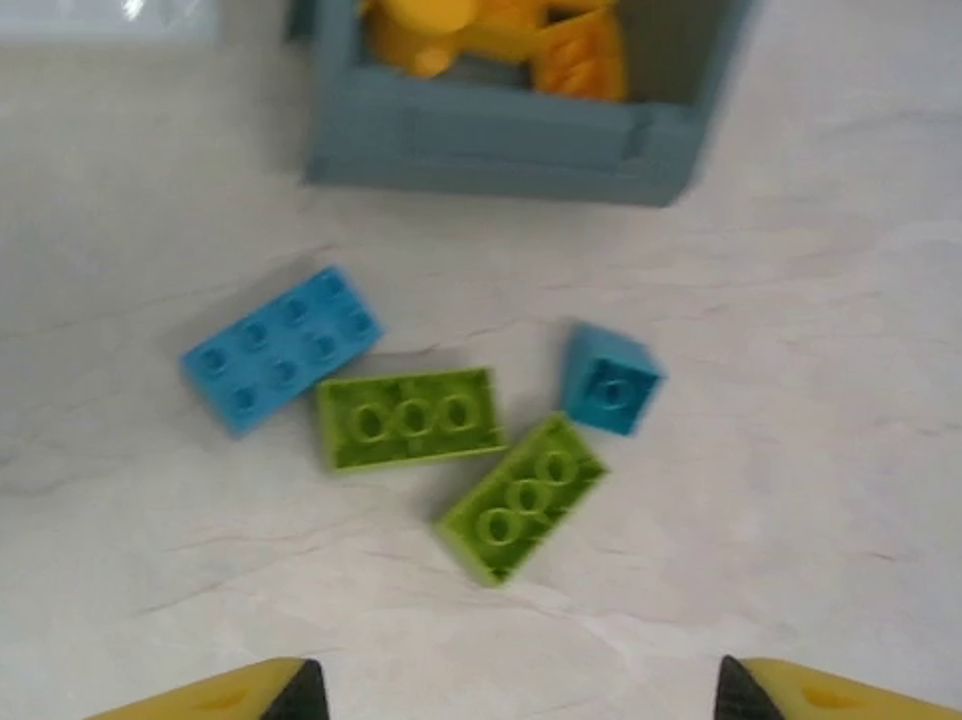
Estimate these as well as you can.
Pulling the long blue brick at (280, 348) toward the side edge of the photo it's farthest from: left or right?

right

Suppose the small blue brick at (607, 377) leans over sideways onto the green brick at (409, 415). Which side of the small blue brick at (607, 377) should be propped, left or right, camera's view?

left

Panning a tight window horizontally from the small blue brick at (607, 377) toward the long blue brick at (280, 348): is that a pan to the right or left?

left

